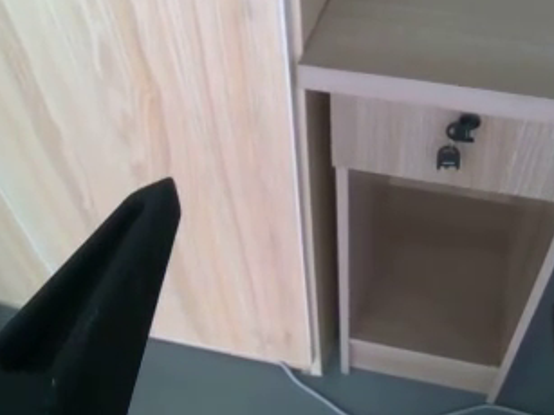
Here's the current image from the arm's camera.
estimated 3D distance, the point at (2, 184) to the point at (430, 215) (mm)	717
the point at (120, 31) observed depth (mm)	614
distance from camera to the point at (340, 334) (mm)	1057
